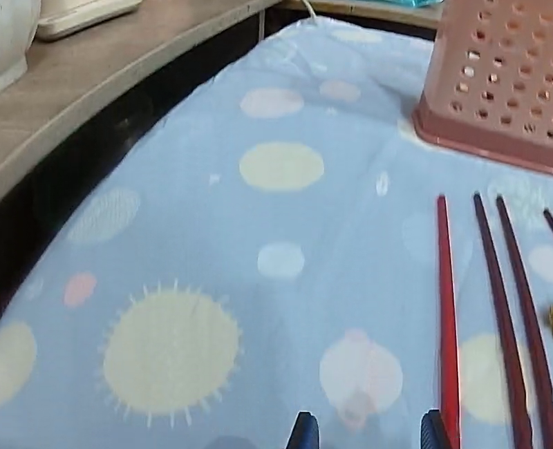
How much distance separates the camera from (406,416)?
149mm

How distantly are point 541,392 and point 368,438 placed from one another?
83 mm

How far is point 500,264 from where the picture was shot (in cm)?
20.9

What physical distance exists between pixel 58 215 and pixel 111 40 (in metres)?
0.222

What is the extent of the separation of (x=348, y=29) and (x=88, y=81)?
357 mm

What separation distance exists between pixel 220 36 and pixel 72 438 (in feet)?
1.510

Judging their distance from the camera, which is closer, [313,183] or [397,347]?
[397,347]

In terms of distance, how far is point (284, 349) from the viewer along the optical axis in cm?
17.5

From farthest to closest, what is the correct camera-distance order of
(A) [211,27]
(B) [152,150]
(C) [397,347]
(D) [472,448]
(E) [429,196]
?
1. (A) [211,27]
2. (B) [152,150]
3. (E) [429,196]
4. (C) [397,347]
5. (D) [472,448]

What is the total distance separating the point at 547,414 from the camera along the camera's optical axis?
0.141 m

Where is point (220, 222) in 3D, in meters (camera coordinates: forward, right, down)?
(0.235, -0.031, -0.002)

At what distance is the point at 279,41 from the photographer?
0.462 meters

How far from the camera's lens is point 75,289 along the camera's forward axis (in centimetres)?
20.5

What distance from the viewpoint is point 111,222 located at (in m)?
0.240

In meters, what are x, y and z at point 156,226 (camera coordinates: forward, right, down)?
(0.234, -0.068, -0.001)

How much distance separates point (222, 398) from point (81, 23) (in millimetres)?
484

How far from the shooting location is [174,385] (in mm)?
164

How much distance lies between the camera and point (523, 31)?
0.225m

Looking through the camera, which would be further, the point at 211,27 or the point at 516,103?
the point at 211,27

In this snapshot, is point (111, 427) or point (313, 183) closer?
point (111, 427)

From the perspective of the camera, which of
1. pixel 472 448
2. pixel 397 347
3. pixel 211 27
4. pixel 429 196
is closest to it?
pixel 472 448

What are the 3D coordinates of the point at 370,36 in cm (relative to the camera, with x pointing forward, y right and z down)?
(50.1, 10.6, -24.6)

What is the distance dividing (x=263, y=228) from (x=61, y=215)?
15.2cm
